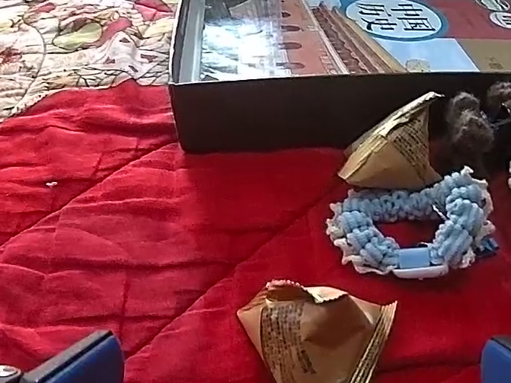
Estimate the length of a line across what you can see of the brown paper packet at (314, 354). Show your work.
True size ≈ 4.9 cm
Edges: (244, 328), (372, 376)
Size in pixels = sqrt((372 - 244)^2 + (376 - 328)^2) = 137 px
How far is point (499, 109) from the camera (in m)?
0.266
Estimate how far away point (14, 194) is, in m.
0.260
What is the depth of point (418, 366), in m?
0.196
